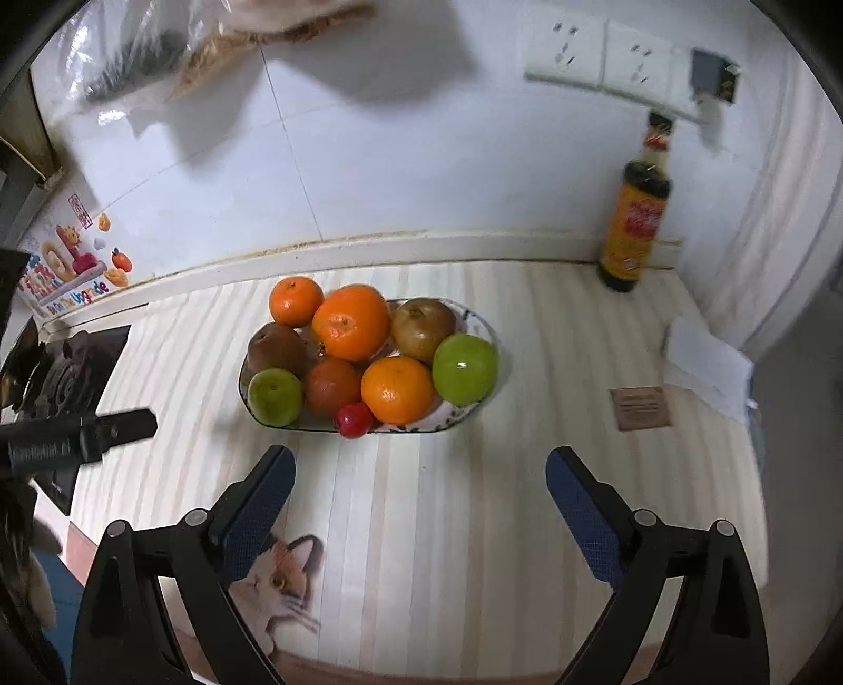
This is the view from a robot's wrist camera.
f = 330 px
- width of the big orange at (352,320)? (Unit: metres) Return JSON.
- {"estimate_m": 0.072}
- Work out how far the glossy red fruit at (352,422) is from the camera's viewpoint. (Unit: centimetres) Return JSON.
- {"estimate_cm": 25.8}
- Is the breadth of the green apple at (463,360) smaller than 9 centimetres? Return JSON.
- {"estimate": true}
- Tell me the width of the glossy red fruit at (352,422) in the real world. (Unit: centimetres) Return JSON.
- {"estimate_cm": 3.1}
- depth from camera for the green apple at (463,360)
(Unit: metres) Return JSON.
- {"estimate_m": 0.261}
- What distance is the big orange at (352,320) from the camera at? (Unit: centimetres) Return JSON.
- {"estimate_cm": 29.2}
